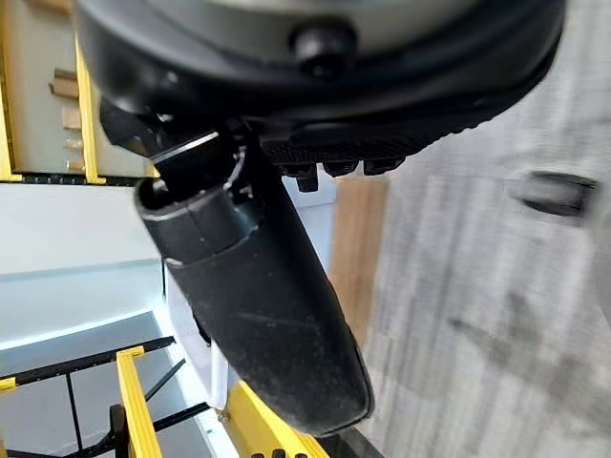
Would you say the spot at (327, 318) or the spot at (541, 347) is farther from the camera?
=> The spot at (541, 347)
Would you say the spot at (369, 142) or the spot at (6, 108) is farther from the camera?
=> The spot at (6, 108)
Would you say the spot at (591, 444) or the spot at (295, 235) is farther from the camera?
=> The spot at (591, 444)
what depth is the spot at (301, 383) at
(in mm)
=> Approx. 70 millimetres
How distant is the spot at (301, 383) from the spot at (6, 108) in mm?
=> Approx. 2188 millimetres
